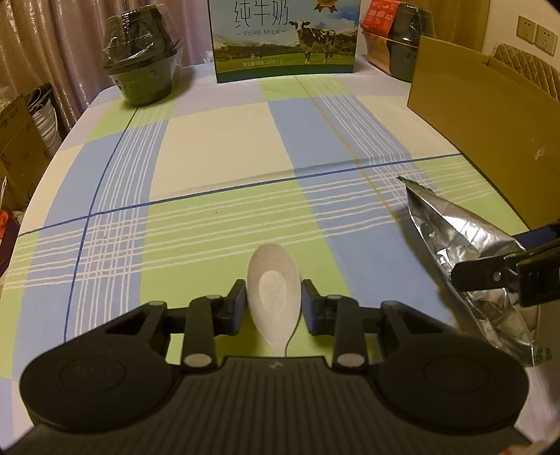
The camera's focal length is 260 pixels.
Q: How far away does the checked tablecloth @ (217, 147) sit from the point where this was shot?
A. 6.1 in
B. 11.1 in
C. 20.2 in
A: B
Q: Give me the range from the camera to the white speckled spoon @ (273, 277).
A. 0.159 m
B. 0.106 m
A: A
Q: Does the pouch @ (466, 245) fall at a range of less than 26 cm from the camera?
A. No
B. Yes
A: B
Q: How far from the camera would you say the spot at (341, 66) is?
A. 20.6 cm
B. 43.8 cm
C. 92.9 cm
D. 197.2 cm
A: B
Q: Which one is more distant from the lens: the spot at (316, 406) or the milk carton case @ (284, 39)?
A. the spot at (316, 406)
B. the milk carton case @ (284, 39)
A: B
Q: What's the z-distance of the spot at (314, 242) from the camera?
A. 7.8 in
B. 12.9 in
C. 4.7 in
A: A
